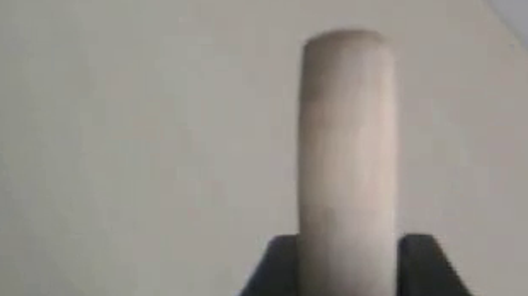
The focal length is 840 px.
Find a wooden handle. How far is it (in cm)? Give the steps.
Position in the image: (348, 65)
Opposite edges: (300, 268), (395, 268)
Apparent size = 395 - 300 = 95 px
Real size ≈ 1.0 cm
Depth = focal length * real size / apparent size = 840 * 1.0 / 95 = 8.8 cm
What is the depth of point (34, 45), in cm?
30.0
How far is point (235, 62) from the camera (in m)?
0.347
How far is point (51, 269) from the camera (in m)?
0.245
